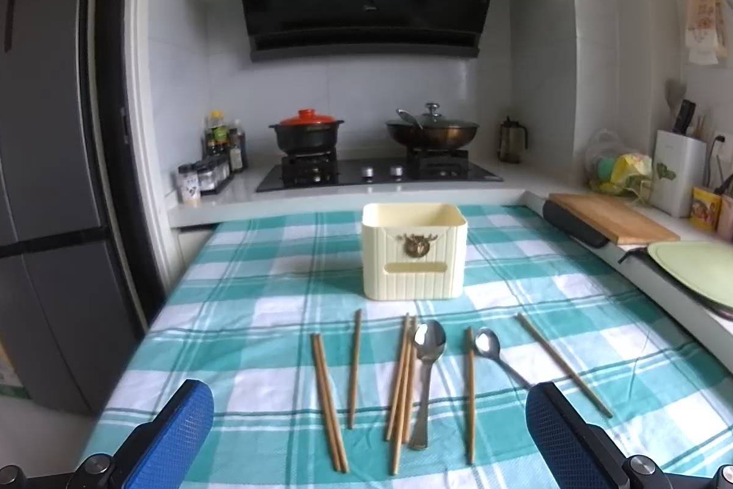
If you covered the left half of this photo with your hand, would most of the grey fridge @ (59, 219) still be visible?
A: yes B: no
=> B
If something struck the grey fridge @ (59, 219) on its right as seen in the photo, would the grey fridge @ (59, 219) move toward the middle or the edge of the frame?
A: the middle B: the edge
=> B
